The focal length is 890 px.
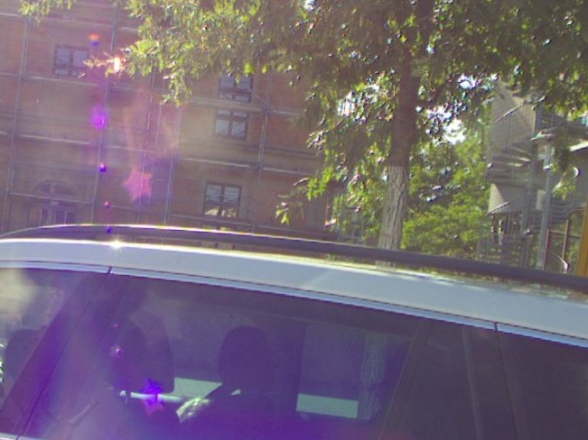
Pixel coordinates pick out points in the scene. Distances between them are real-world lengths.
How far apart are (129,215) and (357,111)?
26850mm

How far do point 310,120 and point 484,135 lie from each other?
49.7 inches

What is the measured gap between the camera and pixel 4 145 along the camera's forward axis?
3148 centimetres

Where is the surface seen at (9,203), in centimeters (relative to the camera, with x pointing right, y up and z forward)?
(-1026, 66, 3119)

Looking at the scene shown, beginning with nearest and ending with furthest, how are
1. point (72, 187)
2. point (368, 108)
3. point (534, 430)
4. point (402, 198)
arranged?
1. point (534, 430)
2. point (402, 198)
3. point (368, 108)
4. point (72, 187)

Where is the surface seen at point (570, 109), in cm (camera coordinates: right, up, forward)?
(130, 50, 479)

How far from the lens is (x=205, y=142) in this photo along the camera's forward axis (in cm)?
3329

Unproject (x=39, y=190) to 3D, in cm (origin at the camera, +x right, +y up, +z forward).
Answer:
(-930, 110, 3180)

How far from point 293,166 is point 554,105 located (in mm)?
29479

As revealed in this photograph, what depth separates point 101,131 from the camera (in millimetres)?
31161

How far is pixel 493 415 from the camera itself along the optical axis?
1.72 meters

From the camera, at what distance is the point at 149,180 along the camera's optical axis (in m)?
31.2

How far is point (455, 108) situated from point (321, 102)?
2.46 feet

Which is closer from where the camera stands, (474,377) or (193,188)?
(474,377)

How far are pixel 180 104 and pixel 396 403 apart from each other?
191 inches

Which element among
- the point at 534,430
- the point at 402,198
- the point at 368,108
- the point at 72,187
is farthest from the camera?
the point at 72,187

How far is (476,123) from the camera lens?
5620 mm

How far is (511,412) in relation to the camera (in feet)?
5.45

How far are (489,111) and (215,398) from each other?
9.59 ft

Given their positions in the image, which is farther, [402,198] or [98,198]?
[98,198]

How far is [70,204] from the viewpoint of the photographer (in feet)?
102

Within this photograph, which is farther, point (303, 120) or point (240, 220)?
point (240, 220)

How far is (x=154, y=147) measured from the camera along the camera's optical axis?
33.2 meters
